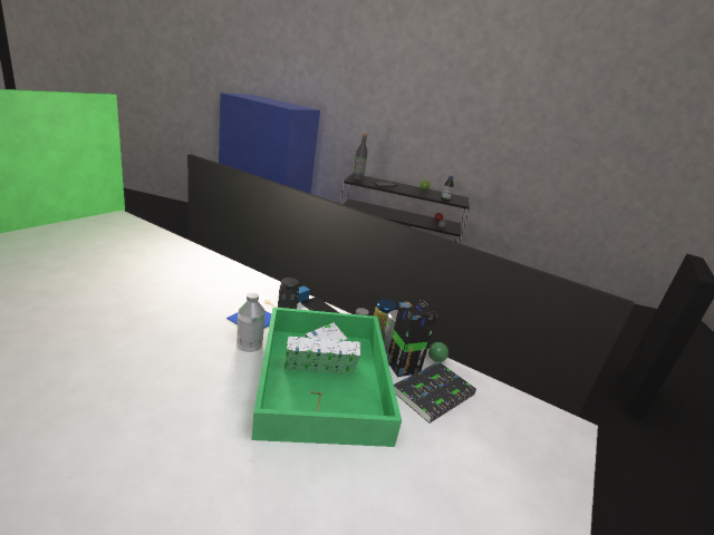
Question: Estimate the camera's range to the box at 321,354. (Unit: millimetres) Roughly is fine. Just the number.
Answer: 1017

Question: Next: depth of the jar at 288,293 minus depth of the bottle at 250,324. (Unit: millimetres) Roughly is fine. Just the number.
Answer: 195

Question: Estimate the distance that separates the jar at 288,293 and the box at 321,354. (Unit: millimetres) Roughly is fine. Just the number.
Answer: 309

